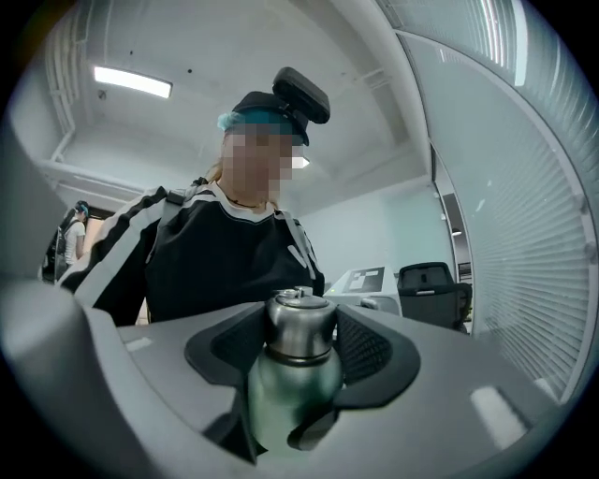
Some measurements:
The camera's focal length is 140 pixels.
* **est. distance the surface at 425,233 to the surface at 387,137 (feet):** 6.1
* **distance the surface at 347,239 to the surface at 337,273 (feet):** 2.3
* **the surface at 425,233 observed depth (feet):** 5.5
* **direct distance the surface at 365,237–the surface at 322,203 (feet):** 4.4
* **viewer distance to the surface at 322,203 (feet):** 10.7
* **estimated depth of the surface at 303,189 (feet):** 12.5
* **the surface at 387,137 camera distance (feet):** 6.8
